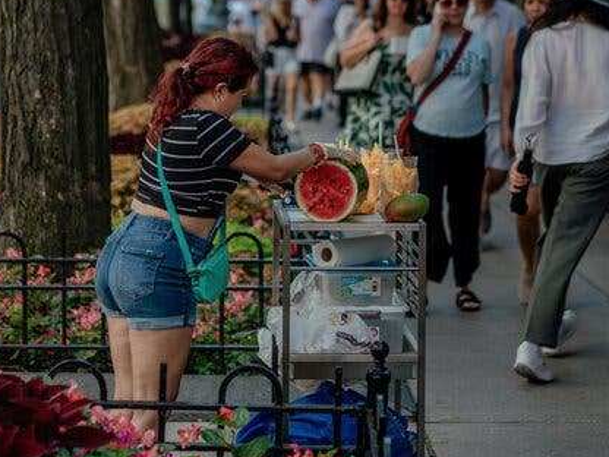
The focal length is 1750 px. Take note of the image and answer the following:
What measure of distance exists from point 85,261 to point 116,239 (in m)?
1.71

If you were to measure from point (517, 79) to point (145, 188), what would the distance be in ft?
15.5

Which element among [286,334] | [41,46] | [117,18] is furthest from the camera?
[117,18]

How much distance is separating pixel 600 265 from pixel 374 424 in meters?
7.36

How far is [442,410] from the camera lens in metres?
7.61

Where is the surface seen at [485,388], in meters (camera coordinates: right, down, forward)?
(0.83, 0.74, 8.06)

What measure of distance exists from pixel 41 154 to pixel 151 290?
396 centimetres

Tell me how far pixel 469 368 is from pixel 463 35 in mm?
2347

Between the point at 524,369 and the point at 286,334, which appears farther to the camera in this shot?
the point at 524,369

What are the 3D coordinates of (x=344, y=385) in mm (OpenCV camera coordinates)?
(146, 573, 6383)

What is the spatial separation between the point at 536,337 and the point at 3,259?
8.14ft

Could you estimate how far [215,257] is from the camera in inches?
221

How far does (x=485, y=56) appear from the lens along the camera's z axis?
33.0 ft

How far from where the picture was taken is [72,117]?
30.7 feet

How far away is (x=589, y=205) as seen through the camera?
27.1 ft

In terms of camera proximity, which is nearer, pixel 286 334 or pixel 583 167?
pixel 286 334

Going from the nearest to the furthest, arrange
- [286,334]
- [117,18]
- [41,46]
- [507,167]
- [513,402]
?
[286,334] < [513,402] < [41,46] < [507,167] < [117,18]

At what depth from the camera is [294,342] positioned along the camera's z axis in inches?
232

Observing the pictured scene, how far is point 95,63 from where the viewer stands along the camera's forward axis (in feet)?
31.5

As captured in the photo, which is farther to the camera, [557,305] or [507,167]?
[507,167]

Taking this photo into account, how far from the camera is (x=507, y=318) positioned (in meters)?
9.89

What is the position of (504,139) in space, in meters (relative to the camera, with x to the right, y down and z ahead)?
(1.16, -0.51, 10.19)

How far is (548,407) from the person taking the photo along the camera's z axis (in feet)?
25.2
